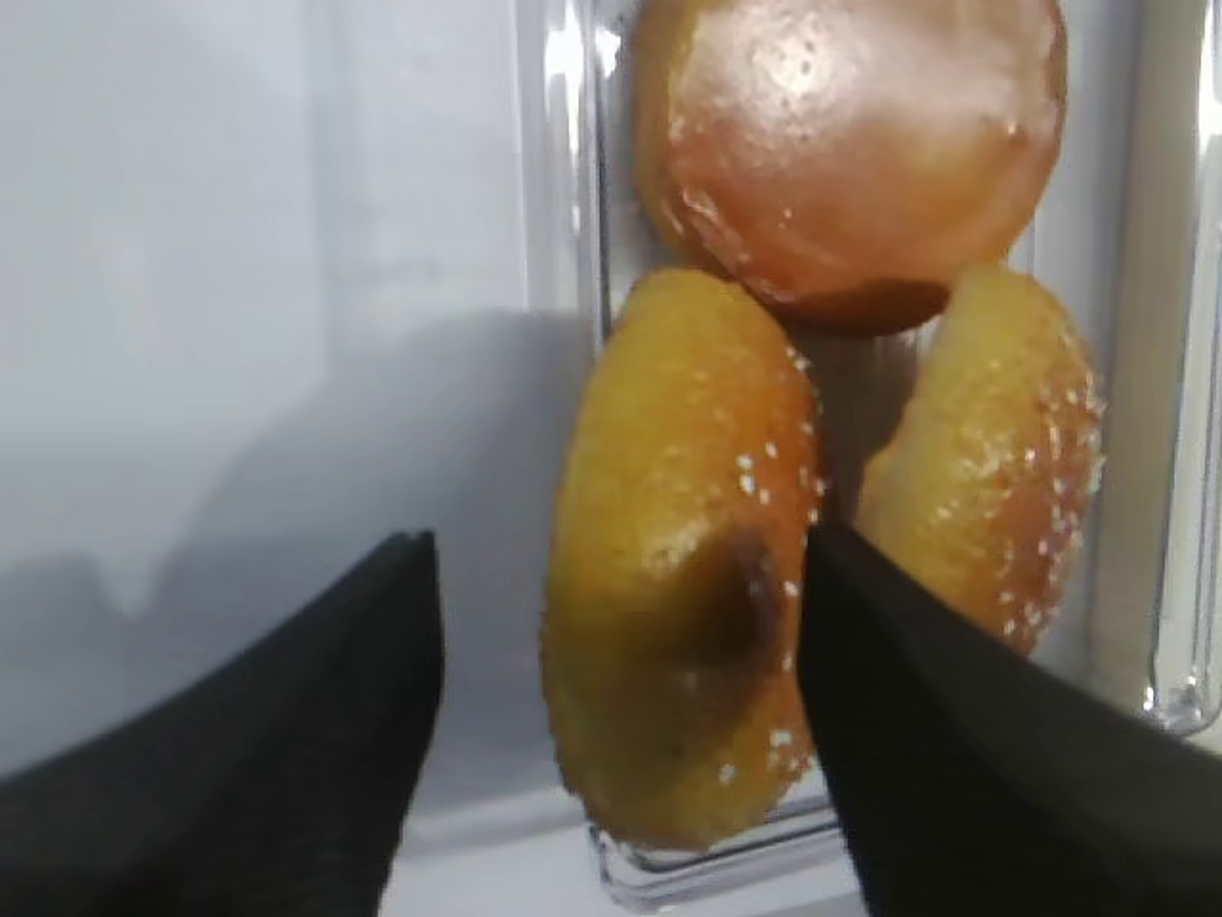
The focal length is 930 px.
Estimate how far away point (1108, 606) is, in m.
0.24
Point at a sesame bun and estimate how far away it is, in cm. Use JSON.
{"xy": [678, 554], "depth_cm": 12.1}
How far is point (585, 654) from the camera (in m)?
0.12
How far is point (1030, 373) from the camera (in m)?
0.15
